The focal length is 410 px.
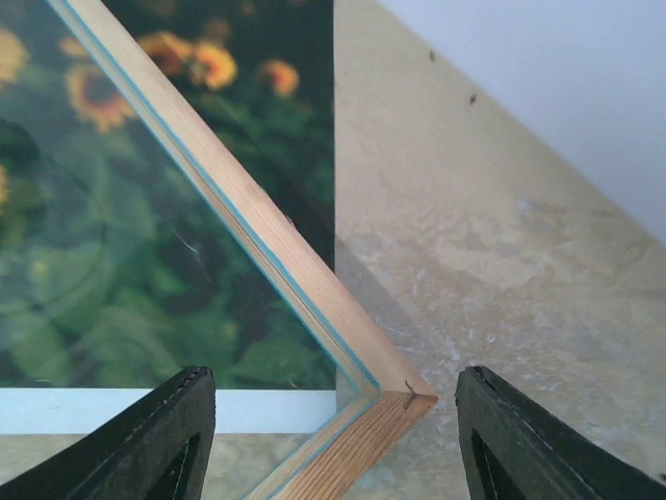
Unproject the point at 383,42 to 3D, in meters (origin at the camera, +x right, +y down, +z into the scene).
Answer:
(0.031, -0.127, 0.249)

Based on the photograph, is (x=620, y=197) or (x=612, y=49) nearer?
(x=612, y=49)

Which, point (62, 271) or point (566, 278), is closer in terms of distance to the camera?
point (62, 271)

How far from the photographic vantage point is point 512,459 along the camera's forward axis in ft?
0.231

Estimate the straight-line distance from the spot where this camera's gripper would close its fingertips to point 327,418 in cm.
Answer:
7.4

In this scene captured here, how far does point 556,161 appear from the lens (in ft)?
0.744

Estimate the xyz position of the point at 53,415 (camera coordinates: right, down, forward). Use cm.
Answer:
(-10.5, 6.3, 15.2)

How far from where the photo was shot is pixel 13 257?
173mm

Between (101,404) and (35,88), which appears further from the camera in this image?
(35,88)

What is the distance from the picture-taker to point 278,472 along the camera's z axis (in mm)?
150

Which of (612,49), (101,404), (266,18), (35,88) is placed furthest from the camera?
(266,18)

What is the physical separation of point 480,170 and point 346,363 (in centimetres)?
12.6

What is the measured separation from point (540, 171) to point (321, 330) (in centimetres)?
15.1

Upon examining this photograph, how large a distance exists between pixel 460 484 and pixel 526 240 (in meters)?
0.117

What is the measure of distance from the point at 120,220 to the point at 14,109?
0.285ft

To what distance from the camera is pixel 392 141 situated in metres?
0.220

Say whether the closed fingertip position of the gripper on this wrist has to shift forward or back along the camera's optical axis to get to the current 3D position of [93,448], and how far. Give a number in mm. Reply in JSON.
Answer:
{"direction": "back", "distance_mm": 36}

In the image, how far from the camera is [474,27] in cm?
22.8

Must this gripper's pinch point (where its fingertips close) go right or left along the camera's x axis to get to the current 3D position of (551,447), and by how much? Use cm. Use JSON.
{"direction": "right", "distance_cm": 3.1}

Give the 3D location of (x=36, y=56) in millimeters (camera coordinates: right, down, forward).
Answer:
(-160, -103, 217)

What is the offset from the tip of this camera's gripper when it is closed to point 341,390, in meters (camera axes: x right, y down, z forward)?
(0.003, 0.025, 0.070)

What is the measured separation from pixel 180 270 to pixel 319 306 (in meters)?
0.065

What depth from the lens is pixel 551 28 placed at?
0.647ft

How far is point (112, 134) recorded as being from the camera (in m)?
0.202

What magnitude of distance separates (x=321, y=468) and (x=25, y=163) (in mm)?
191

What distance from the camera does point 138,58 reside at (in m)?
0.201

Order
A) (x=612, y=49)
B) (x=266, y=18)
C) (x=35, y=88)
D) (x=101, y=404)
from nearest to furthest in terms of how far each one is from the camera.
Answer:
(x=101, y=404) → (x=612, y=49) → (x=35, y=88) → (x=266, y=18)
